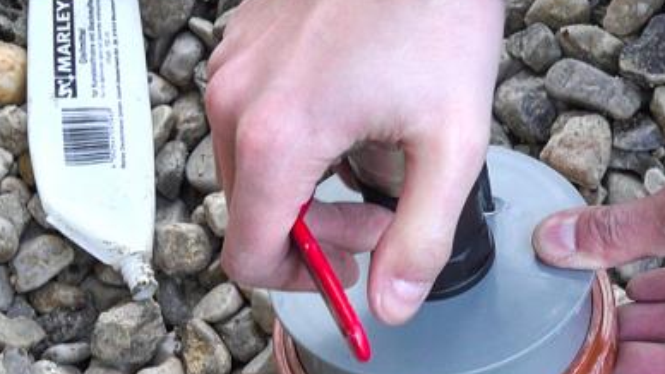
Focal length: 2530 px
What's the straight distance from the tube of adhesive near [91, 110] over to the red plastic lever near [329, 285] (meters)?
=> ~0.441 m
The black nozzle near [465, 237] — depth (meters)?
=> ~0.901 m
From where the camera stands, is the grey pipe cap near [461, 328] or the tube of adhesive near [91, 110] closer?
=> the grey pipe cap
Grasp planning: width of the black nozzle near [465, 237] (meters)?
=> ~0.040 m
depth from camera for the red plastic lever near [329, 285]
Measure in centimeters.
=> ~84.3 cm
